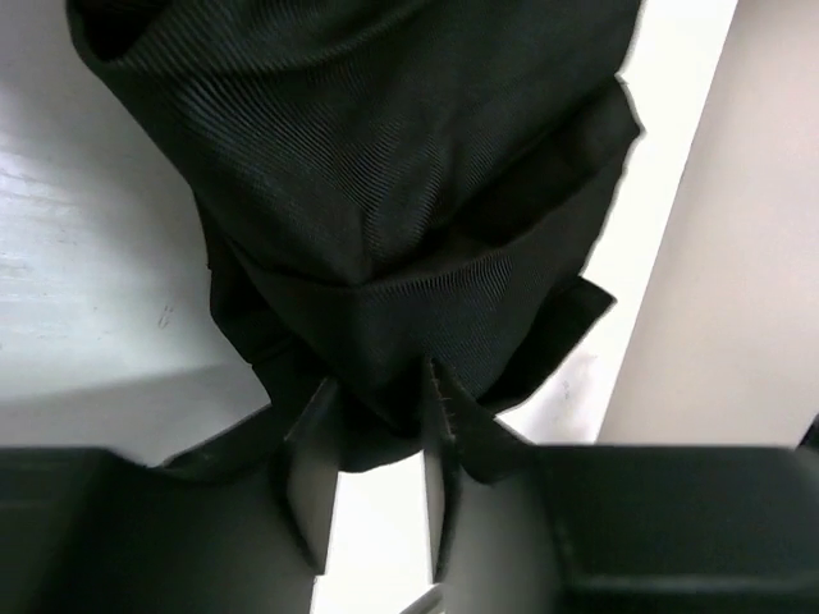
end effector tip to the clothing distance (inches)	2.3
